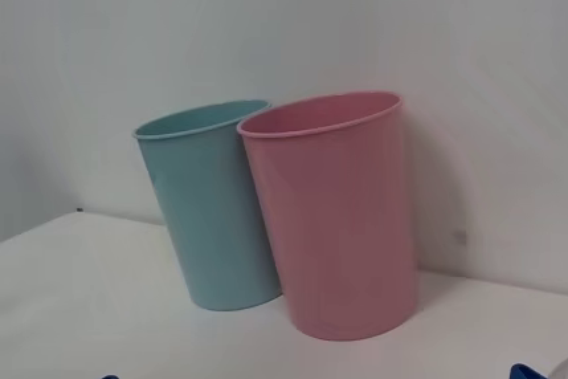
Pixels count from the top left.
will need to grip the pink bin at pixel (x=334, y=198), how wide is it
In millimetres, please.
141 mm.
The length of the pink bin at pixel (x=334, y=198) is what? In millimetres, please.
265 mm.
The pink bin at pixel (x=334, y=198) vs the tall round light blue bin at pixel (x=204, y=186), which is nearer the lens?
The pink bin.
